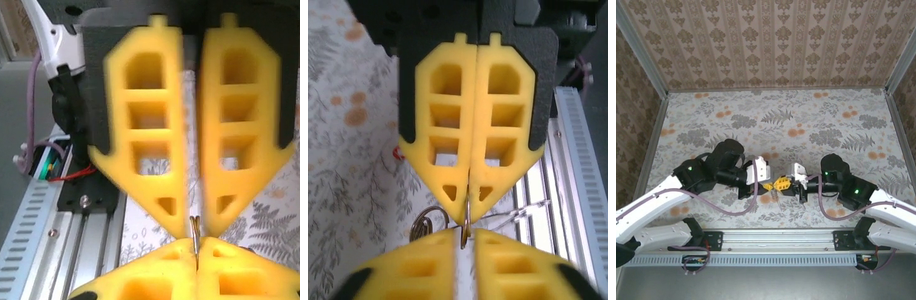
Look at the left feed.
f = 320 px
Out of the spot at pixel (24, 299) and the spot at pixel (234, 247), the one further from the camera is the spot at pixel (24, 299).
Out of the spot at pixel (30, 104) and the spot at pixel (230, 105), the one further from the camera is the spot at pixel (30, 104).
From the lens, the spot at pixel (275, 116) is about 8.8 cm away.
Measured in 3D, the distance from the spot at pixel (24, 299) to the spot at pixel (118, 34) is 32.9 cm.
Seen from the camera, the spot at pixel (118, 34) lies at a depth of 8.6 cm.
